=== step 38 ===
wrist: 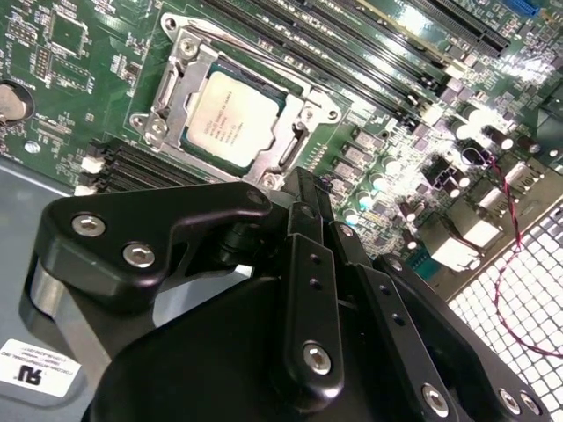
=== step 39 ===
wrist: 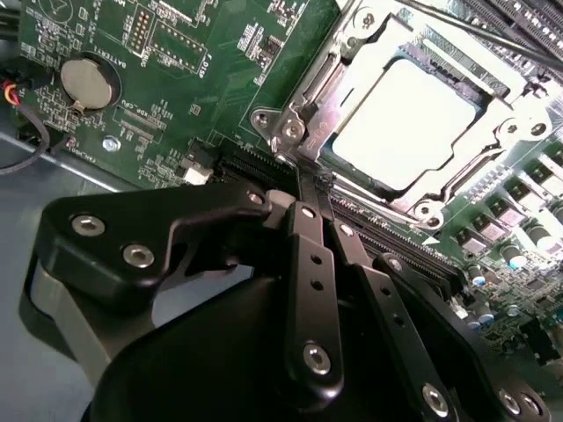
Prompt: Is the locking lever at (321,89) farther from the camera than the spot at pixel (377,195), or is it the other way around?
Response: the spot at pixel (377,195)

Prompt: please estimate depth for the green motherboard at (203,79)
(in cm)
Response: 13.6 centimetres

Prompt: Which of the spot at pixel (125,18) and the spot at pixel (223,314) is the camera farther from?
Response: the spot at pixel (125,18)

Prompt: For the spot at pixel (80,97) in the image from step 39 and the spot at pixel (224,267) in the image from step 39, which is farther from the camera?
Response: the spot at pixel (80,97) in the image from step 39

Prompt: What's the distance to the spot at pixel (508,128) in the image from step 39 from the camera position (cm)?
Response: 13.2 centimetres

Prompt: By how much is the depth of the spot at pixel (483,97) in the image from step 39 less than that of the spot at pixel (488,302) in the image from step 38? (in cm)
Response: 6.0 centimetres

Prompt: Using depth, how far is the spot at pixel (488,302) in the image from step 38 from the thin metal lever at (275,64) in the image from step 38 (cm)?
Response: 17.0 centimetres

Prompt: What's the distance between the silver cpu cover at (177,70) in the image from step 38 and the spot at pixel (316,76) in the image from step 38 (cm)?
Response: 7.1 centimetres

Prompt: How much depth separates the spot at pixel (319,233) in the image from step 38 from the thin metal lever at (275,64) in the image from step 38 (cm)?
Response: 6.5 centimetres

